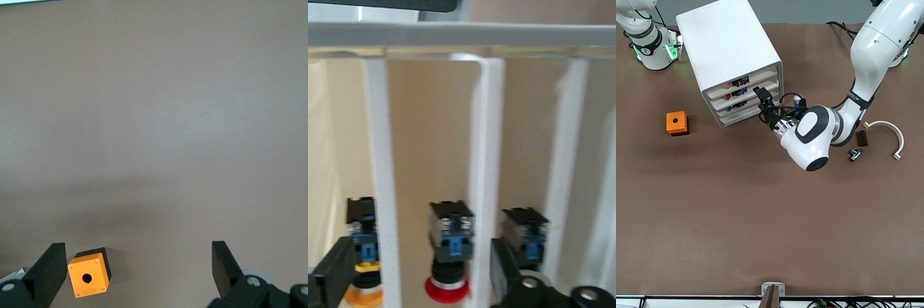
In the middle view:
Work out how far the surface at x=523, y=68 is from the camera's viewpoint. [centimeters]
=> 23.3 centimeters
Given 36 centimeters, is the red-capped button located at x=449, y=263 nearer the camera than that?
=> Yep
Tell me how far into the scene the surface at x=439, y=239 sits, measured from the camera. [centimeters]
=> 22.9 centimeters
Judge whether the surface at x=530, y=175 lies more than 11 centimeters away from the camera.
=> Yep
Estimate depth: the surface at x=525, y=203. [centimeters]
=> 27.5 centimeters
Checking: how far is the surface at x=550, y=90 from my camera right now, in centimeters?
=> 22.6 centimeters
